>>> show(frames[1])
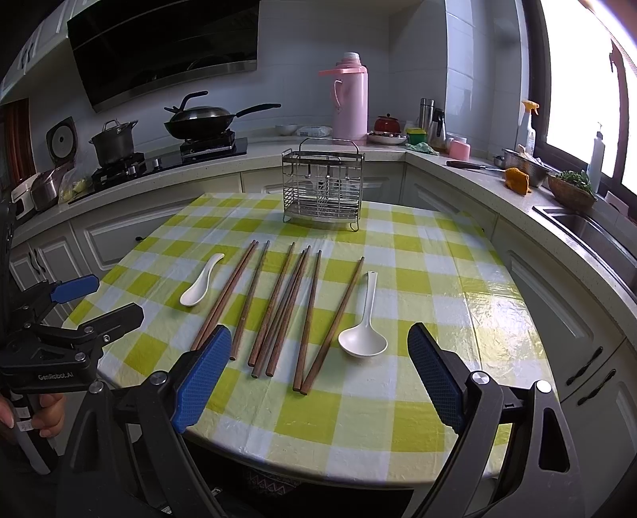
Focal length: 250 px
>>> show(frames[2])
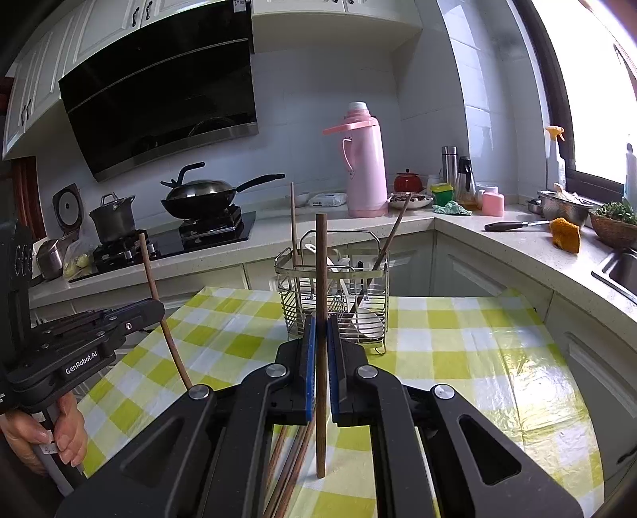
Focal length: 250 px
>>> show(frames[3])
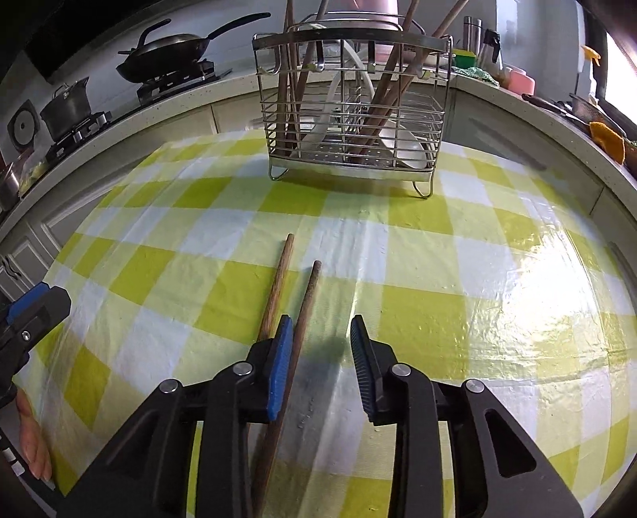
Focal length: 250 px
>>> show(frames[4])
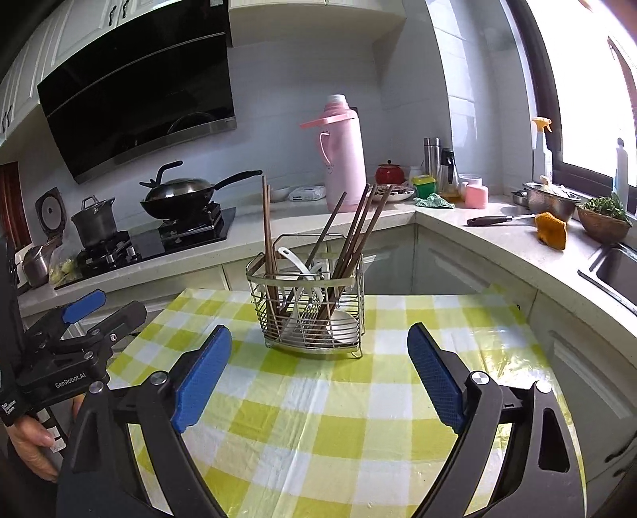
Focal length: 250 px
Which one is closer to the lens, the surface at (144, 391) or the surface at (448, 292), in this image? the surface at (144, 391)
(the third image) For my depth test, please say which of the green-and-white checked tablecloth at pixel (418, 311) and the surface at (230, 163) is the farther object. the surface at (230, 163)
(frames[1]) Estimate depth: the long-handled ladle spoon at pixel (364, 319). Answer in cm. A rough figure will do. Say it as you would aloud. thirty-one centimetres
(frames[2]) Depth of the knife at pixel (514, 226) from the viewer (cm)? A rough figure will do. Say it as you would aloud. forty-nine centimetres
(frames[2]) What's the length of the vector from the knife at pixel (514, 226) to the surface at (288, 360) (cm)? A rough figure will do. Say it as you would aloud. sixty-seven centimetres
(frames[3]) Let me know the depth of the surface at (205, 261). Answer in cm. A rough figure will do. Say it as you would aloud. eighteen centimetres
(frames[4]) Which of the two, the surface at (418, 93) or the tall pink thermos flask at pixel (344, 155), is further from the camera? the surface at (418, 93)
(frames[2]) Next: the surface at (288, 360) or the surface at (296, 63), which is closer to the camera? the surface at (288, 360)
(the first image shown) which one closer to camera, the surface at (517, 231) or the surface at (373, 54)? the surface at (517, 231)
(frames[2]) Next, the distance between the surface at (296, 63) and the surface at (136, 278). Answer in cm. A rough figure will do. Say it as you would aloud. one hundred seventeen centimetres
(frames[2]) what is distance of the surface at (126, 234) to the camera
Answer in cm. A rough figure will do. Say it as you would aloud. seventy-seven centimetres
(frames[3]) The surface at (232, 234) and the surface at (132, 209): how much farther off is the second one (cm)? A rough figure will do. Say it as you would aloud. five centimetres
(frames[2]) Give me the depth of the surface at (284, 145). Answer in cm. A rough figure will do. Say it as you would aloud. one hundred seven centimetres
